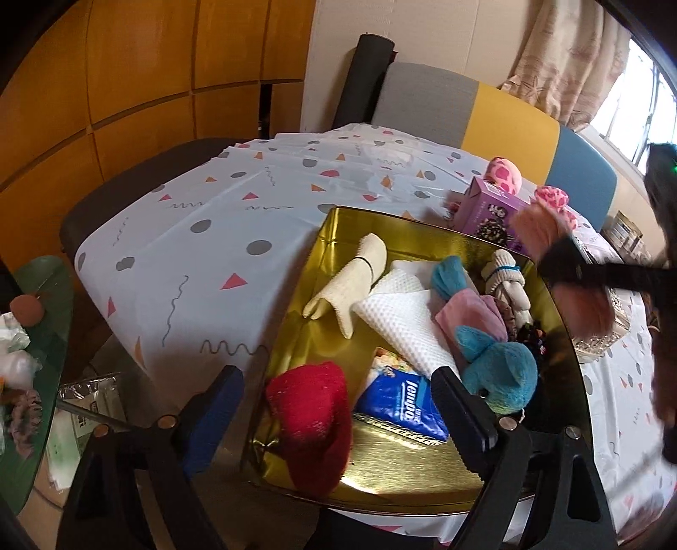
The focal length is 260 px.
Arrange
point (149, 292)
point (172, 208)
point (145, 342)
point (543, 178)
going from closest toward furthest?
point (145, 342) → point (149, 292) → point (172, 208) → point (543, 178)

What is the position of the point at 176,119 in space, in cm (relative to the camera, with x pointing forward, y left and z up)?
(59.2, 53.1, 58.8)

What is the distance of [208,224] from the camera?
1.068ft

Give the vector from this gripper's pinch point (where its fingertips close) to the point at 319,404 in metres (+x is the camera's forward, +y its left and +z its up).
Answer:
(0.019, 0.010, -0.032)

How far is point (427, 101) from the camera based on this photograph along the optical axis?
771mm

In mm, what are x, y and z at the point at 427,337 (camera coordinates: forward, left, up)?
(194, -71, -33)

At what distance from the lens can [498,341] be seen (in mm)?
180

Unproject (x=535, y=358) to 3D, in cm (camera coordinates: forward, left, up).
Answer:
(20.2, -20.3, -6.3)

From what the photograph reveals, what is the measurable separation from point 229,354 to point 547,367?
0.331 metres

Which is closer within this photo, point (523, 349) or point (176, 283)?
point (523, 349)

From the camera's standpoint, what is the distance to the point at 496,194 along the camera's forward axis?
0.271 meters

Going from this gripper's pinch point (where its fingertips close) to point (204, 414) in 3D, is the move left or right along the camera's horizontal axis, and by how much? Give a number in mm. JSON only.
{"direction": "left", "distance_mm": 43}

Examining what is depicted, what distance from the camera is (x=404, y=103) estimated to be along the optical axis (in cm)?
81.4

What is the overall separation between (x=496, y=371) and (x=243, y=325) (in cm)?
21.4

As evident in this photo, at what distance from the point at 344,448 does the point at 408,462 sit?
6.4cm

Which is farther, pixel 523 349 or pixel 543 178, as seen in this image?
pixel 543 178

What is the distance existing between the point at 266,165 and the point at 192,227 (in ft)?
0.770

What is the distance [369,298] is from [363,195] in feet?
0.899

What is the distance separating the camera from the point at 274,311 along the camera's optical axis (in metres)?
0.242

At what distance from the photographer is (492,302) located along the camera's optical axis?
0.217 metres

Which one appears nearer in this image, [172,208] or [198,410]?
[198,410]

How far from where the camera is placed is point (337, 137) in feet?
2.175

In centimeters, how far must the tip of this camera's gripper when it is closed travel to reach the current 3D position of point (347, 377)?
8.2

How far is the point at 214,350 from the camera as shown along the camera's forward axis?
0.670 feet

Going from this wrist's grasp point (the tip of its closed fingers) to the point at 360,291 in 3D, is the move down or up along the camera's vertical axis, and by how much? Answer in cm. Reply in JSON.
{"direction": "up", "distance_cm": 3.9}

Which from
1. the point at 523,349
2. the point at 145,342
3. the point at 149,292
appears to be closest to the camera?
the point at 523,349
